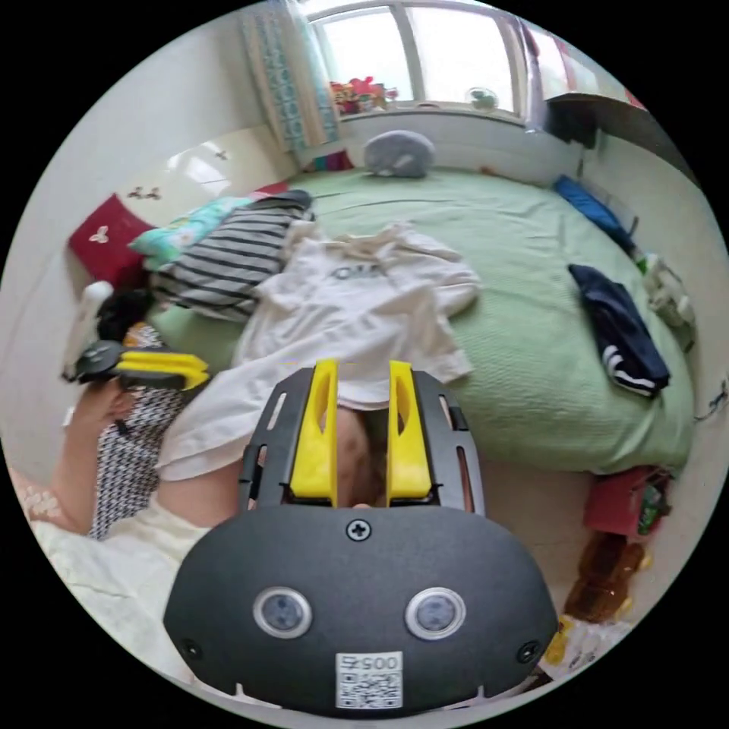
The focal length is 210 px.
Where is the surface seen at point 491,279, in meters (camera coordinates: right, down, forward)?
(0.241, -0.175, 0.349)

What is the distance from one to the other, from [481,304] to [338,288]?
0.913 feet

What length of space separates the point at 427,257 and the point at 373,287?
0.143 metres

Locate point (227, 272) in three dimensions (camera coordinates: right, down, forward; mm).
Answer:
(-319, -220, 394)

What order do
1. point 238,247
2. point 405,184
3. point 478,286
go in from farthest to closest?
point 405,184 → point 238,247 → point 478,286

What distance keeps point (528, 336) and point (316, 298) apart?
0.400 meters

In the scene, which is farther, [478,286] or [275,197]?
[275,197]

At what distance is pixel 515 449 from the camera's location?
0.838ft

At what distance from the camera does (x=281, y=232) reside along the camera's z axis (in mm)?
435

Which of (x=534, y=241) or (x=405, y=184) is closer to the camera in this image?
(x=534, y=241)

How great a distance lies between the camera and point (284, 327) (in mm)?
399

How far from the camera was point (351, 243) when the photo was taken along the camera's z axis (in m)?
0.472

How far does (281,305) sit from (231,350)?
0.513 feet

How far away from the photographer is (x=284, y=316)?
416 millimetres

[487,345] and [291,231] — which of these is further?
[291,231]

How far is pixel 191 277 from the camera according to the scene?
1.191 ft

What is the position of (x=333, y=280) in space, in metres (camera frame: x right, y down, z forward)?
(-0.073, -0.194, 0.435)

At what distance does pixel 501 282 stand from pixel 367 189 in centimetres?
84.6

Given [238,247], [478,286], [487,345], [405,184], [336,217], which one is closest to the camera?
[487,345]

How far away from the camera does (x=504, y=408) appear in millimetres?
256

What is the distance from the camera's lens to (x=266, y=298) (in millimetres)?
427

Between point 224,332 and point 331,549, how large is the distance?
1.789 feet

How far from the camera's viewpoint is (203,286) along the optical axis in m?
0.376
